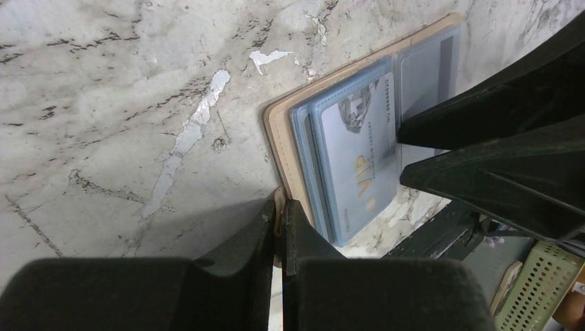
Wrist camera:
The surface at <211, 143> and the surface at <312, 29> are 7 cm apart.
The surface at <139, 81> appears at a camera distance of 10 cm.
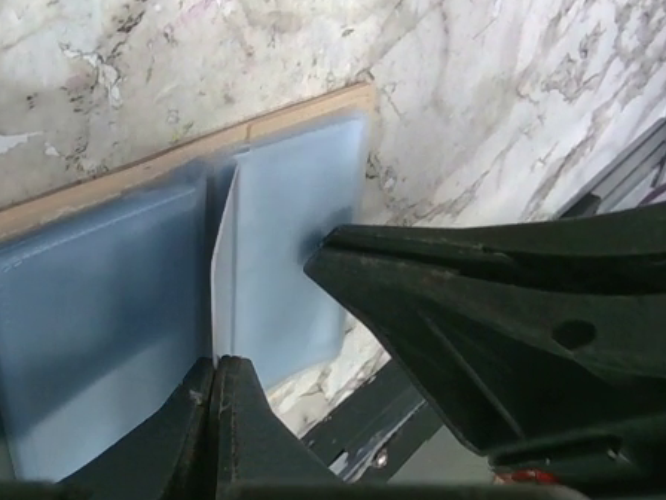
The surface at <582, 115> and the surface at <463, 429> are 28 cm apart.
The surface at <595, 250> appears at a camera distance of 17 cm.
